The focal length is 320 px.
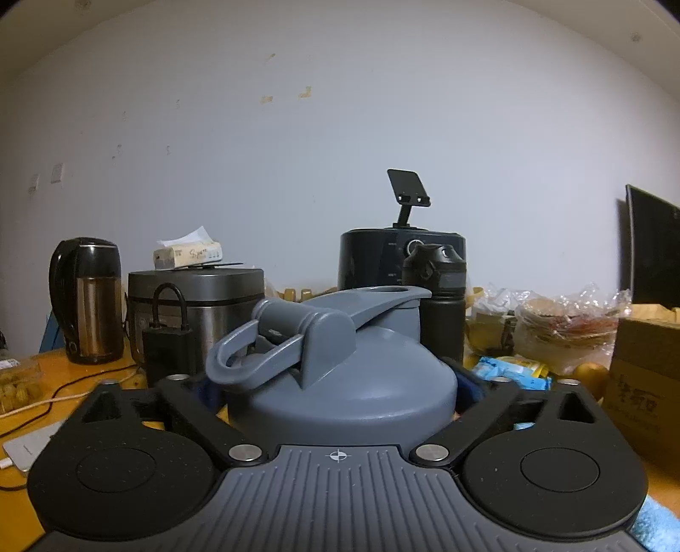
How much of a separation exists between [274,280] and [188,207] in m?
0.413

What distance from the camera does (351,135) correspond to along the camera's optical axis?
985 millimetres

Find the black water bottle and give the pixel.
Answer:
[442, 306]

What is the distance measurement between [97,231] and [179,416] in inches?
52.83

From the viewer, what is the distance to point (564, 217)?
3.271 feet

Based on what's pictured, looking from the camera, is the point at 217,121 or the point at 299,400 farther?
the point at 217,121

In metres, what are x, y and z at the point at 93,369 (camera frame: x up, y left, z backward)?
(-0.174, 0.512, -0.501)

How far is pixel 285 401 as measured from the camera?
0.276ft

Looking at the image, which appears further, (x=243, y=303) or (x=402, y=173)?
(x=402, y=173)

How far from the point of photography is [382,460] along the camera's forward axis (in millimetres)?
60

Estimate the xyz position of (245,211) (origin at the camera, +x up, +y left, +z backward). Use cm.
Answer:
(25.0, 30.4, -100.2)

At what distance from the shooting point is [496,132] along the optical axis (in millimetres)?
978

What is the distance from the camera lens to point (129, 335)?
508mm

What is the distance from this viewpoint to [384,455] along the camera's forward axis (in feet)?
0.204

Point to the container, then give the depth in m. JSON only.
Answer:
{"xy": [383, 361], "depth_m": 0.095}

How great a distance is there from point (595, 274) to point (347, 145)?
3.737ft

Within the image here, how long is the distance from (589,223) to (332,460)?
1.445 metres

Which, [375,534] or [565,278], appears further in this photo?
[565,278]

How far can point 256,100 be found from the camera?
974 mm
